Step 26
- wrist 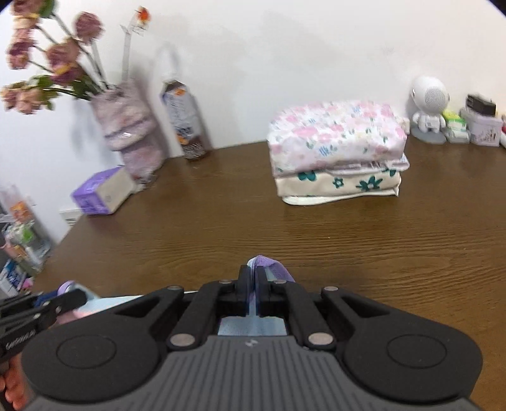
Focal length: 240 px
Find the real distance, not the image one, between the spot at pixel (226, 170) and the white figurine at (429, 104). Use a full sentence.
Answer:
The spot at pixel (226, 170) and the white figurine at (429, 104) are 429 millimeters apart.
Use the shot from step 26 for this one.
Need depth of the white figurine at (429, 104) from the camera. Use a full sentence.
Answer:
From the lens, the white figurine at (429, 104) is about 324 millimeters away.
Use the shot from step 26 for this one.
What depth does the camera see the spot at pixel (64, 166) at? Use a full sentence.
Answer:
The camera sees the spot at pixel (64, 166) at a depth of 752 millimeters.
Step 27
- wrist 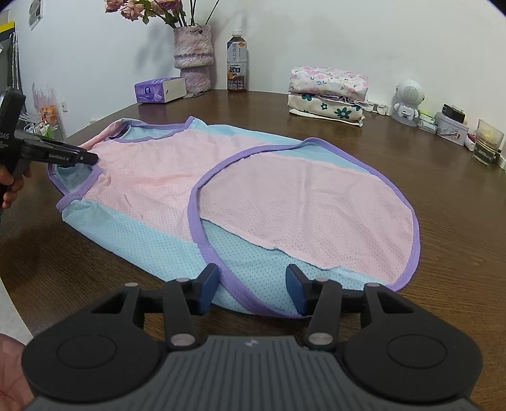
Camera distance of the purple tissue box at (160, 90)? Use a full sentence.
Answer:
Along the camera's viewing axis, the purple tissue box at (160, 90) is 570 millimeters out.
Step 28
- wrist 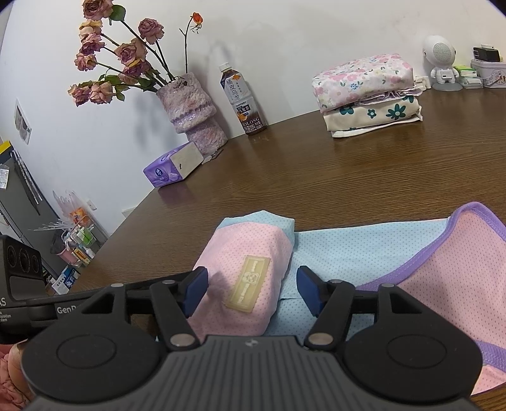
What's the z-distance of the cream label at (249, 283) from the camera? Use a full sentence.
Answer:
Seen from the camera, the cream label at (249, 283) lies at a depth of 158 millimeters.
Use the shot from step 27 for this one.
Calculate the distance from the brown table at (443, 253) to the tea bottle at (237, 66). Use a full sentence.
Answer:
The Euclidean distance from the brown table at (443, 253) to the tea bottle at (237, 66) measures 709 millimeters.
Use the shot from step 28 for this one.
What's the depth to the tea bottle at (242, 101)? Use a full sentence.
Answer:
The image puts the tea bottle at (242, 101) at a depth of 566 millimeters.
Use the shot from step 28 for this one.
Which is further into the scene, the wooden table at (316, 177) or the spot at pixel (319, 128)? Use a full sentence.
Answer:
Comparing the spot at pixel (319, 128) and the wooden table at (316, 177), the more distant object is the spot at pixel (319, 128).
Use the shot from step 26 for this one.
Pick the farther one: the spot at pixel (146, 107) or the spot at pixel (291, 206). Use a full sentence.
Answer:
Looking at the spot at pixel (146, 107) and the spot at pixel (291, 206), the one further back is the spot at pixel (146, 107).
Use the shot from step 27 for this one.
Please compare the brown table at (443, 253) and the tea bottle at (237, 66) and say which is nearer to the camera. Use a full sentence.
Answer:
The nearer to the camera, of the brown table at (443, 253) and the tea bottle at (237, 66), is the brown table.
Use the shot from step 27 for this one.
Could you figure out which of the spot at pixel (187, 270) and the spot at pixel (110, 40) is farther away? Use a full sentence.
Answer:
Depth comparison of the spot at pixel (187, 270) and the spot at pixel (110, 40): the farther is the spot at pixel (110, 40).
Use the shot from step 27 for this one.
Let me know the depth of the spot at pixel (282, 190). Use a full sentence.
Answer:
From the look of it, the spot at pixel (282, 190) is 252 millimeters from the camera.
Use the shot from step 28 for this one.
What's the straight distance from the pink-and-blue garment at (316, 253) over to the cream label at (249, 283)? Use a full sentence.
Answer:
The distance separating the pink-and-blue garment at (316, 253) and the cream label at (249, 283) is roughly 71 millimeters.
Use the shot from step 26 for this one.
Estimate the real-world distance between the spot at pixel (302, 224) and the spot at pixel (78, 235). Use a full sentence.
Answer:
Between the spot at pixel (302, 224) and the spot at pixel (78, 235), the distance is 474 millimeters.
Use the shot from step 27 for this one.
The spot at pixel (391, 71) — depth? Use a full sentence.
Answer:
The distance from the camera to the spot at pixel (391, 71) is 513 millimeters.
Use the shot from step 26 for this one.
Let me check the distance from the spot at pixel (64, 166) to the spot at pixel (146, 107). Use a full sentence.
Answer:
The direct distance between the spot at pixel (64, 166) and the spot at pixel (146, 107) works out to 601 millimeters.
